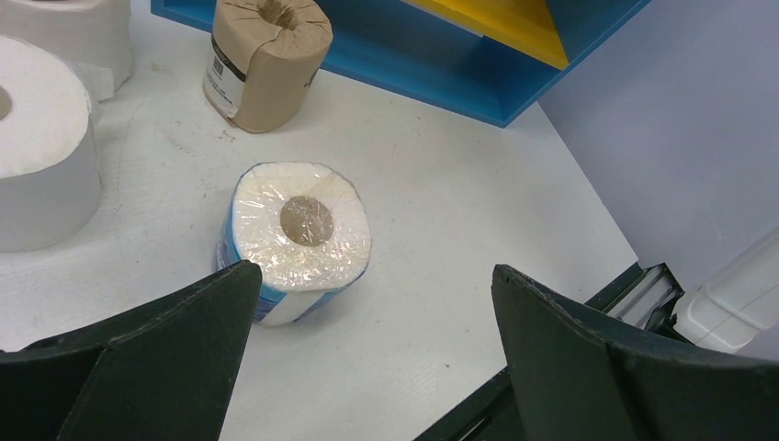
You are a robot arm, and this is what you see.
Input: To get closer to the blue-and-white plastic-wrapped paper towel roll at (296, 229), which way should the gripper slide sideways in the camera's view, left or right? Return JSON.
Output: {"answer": "left"}
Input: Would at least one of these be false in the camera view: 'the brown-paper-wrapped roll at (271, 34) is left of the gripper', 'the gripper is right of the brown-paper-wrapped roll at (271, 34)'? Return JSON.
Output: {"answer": "no"}
